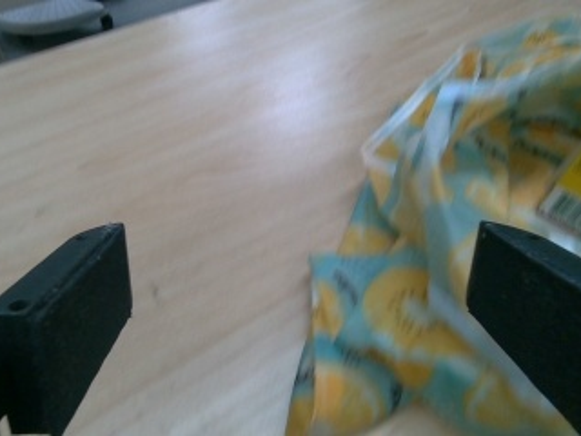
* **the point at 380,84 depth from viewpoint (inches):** 12.6
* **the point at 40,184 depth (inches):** 9.7
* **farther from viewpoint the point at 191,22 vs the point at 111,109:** point at 191,22
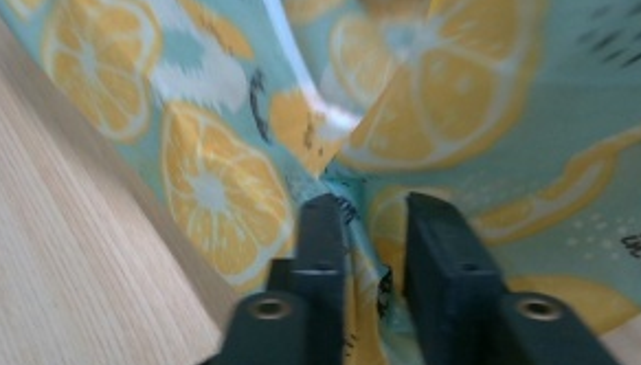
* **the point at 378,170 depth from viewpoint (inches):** 3.9
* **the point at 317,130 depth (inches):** 6.2
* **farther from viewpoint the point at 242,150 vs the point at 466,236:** point at 242,150
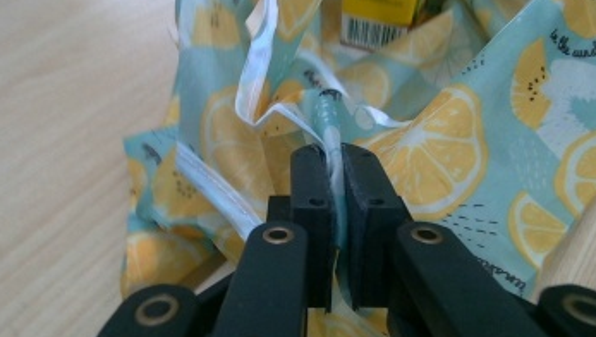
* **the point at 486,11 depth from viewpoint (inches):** 7.9
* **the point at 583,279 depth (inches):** 6.0
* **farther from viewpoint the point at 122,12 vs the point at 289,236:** point at 122,12
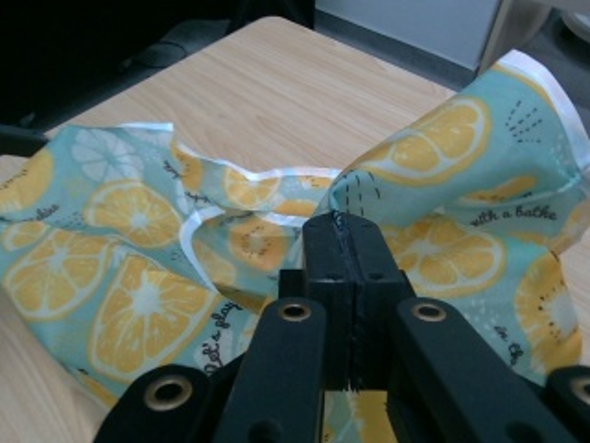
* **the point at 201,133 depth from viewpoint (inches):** 17.0
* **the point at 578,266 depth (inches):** 12.4
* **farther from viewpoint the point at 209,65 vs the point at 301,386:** point at 209,65
